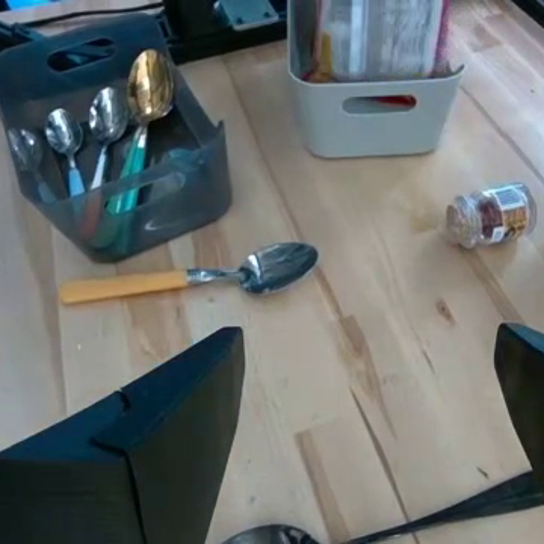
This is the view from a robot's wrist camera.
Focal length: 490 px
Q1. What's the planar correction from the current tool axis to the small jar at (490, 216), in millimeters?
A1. Right: 101mm; down: 33mm

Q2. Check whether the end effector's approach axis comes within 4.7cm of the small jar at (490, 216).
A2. Nope

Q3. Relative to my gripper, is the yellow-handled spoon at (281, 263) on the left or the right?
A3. Left

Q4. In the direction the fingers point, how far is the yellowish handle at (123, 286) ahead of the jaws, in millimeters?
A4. Approximately 234mm

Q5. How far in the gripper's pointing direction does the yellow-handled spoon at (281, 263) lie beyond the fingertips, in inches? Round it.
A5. Approximately 9in

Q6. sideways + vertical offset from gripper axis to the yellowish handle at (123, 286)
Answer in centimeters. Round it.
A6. Left: 16cm; down: 8cm

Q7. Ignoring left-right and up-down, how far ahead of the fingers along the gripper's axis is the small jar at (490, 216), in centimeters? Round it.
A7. Approximately 25cm

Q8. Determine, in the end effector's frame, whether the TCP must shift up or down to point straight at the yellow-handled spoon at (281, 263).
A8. Down

